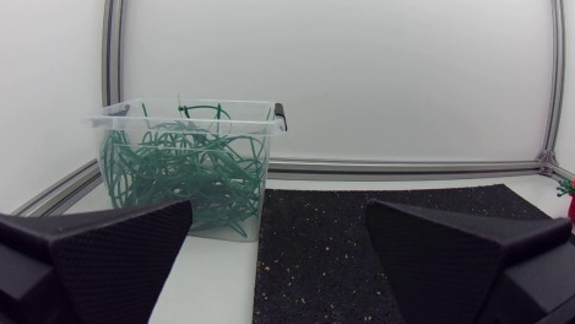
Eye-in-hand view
Q: depth from camera for pixel [168, 57]
In meters, please.
A: around 0.556 m
Q: Determine whether pixel [188, 289] or pixel [321, 134] is closer to the camera.
A: pixel [188, 289]
Q: Next, the distance between pixel [310, 125] and pixel [68, 3]. In meters, please.
A: around 0.587 m
Q: Depth reading at pixel [321, 243]? In meters, please.
A: around 0.370 m
Q: Please tell me whether pixel [68, 3] or pixel [379, 27] is farther from the camera.
A: pixel [379, 27]
Q: Is pixel [310, 125] less than 1.5 m out from the lens?
A: yes
Q: Roughly how far is pixel [168, 57] from pixel [188, 289] in the actual scene? In meters, please.
A: around 0.496 m
